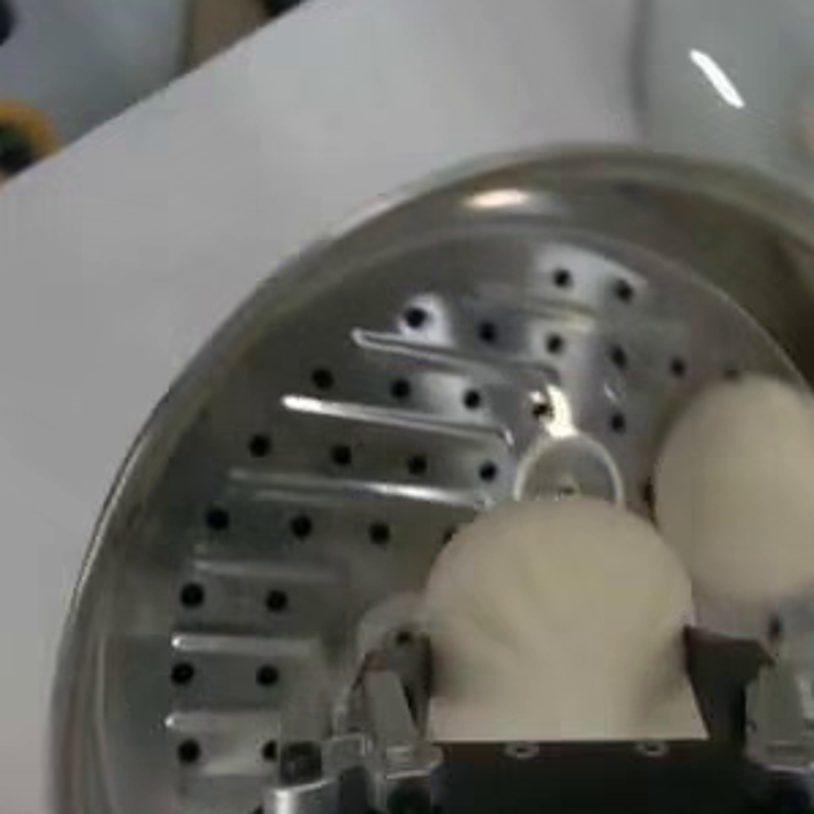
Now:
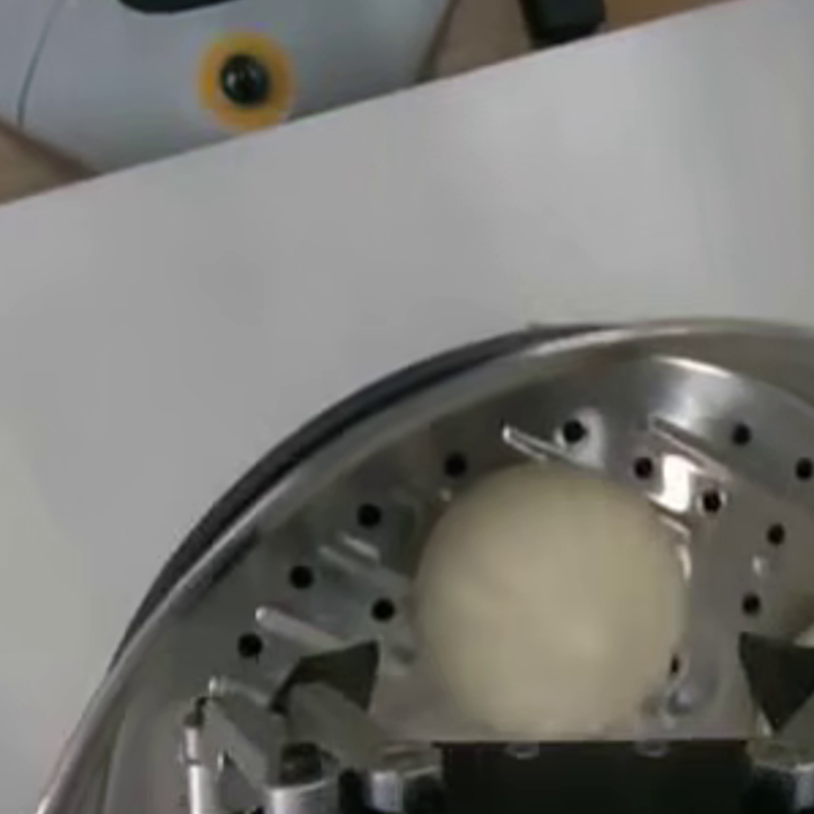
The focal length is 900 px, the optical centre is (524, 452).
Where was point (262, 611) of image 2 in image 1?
[197, 562]
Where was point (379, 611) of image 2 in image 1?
[297, 527]
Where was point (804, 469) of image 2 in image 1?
[623, 291]
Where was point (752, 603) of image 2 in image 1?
[618, 421]
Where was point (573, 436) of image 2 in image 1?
[416, 322]
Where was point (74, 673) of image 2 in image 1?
[37, 721]
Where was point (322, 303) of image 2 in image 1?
[156, 304]
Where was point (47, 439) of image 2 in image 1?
out of view
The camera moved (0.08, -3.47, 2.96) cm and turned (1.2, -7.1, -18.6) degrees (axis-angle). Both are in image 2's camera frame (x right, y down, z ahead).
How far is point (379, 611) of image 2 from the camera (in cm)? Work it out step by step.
Match in image 1: (297, 527)
Lens distortion: small
With the camera's turn undone = (297, 527) rotated by (-1.2, 7.1, 18.6) degrees = (396, 487)
Disparity in y = 487 − 611 = -124 px
Pixels from centre = 487 − 452 = 35 px
Depth = (focal length × move down − pixels from centre × move ahead) ÷ disparity = (900 × (-3.47) − 35 × 2.96) ÷ (-124) = (-3123 − 103.6) ÷ (-124) = -3226.6 ÷ (-124) = 26.0 cm
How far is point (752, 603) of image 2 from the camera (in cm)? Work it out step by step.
Match in image 1: (618, 421)
Lens distortion: small
With the camera's turn undone = (618, 421) rotated by (-1.2, 7.1, 18.6) degrees = (733, 490)
Disparity in y = 490 − 603 = -113 px
Pixels from centre = 490 − 452 = 38 px
Depth = (focal length × move down − pixels from centre × move ahead) ÷ disparity = (900 × (-3.47) − 38 × 2.96) ÷ (-113) = (-3123 − 112.48) ÷ (-113) = -3235.48 ÷ (-113) = 28.6 cm
